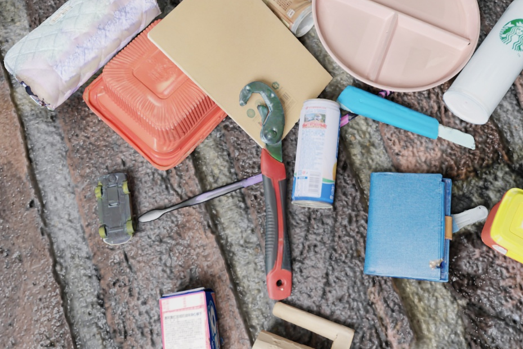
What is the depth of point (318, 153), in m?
0.64
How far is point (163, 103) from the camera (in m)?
0.64
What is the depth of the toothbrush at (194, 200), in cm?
67.4
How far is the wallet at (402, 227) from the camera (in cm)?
65.1
